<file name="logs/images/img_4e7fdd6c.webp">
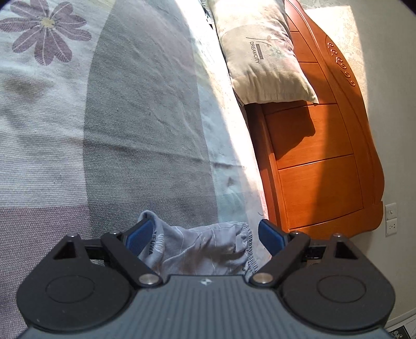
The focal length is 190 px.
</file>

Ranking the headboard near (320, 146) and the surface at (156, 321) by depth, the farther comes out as the headboard near (320, 146).
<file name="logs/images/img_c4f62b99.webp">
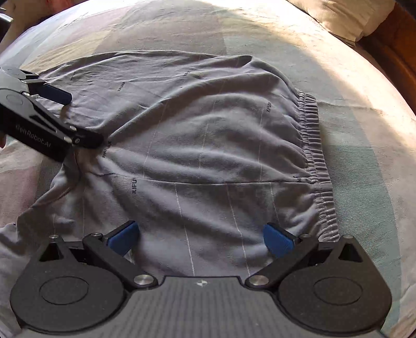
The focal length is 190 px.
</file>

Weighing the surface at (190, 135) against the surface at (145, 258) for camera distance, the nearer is the surface at (145, 258).
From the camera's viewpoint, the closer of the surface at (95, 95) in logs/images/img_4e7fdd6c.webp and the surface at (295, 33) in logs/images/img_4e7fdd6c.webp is the surface at (95, 95) in logs/images/img_4e7fdd6c.webp.
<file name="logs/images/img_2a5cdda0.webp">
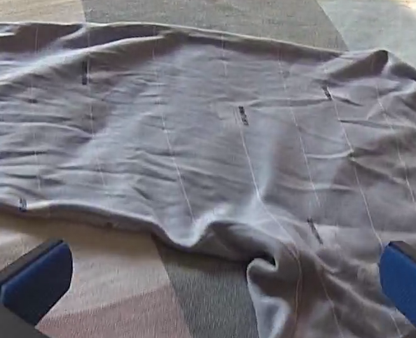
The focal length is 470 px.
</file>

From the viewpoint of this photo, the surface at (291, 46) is 0.406 m away.
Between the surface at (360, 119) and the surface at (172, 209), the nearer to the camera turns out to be the surface at (172, 209).
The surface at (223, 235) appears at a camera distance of 0.281 m.
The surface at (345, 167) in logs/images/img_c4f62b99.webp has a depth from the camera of 0.175 m.
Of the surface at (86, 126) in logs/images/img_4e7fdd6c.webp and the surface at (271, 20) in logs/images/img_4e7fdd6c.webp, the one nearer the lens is the surface at (86, 126) in logs/images/img_4e7fdd6c.webp.
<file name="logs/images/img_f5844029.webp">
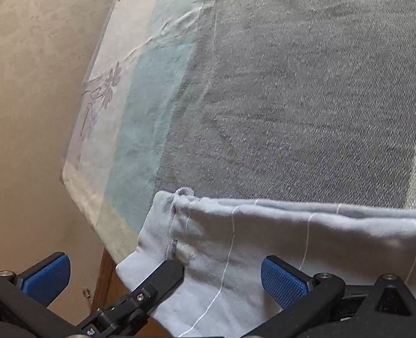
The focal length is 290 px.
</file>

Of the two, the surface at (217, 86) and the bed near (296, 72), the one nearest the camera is the bed near (296, 72).
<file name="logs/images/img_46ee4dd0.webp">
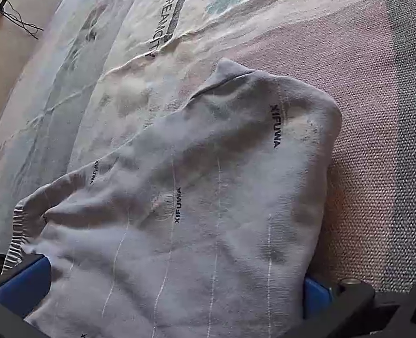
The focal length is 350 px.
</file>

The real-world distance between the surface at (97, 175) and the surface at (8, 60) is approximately 1.746 m.
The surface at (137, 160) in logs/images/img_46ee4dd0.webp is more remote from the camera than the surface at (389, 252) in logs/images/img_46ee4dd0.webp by 0.126 m.
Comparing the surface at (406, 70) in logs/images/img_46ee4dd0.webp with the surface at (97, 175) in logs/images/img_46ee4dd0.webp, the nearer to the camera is the surface at (406, 70) in logs/images/img_46ee4dd0.webp.
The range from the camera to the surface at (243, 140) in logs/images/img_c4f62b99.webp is 0.177 m.
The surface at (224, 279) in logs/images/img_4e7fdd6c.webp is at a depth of 0.061 m.
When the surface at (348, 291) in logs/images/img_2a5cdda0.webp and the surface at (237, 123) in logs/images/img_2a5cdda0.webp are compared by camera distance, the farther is the surface at (237, 123) in logs/images/img_2a5cdda0.webp.
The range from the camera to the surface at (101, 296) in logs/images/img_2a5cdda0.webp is 0.257 m.
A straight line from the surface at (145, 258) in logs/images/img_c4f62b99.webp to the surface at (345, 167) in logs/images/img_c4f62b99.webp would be 0.215 m long.
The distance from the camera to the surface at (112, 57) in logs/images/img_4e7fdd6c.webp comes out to 0.173 m.
